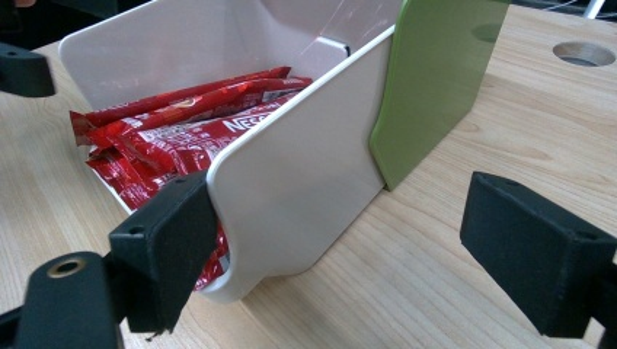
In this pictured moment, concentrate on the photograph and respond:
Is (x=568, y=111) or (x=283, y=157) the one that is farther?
(x=568, y=111)

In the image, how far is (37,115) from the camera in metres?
0.325

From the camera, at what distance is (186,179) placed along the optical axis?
0.276 feet

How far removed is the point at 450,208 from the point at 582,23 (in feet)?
1.048

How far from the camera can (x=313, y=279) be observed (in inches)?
7.02

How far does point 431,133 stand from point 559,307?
0.159m

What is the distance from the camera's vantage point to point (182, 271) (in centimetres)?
7.1

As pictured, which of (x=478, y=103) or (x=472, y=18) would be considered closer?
(x=472, y=18)

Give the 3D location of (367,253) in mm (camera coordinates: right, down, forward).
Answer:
(35, 47, 186)

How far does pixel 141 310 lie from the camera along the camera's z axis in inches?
2.51

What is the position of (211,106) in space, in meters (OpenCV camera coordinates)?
(-0.057, -0.040, 0.188)

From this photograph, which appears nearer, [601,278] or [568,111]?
[601,278]

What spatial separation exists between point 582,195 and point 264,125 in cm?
22.0

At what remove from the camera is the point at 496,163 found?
8.78 inches

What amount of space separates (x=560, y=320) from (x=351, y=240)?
0.129 metres

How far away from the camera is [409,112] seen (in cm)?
16.7

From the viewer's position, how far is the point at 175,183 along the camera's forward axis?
8.2 centimetres

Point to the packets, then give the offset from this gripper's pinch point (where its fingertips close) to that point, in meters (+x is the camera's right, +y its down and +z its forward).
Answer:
(182, 124), offset (-0.077, -0.034, 0.060)
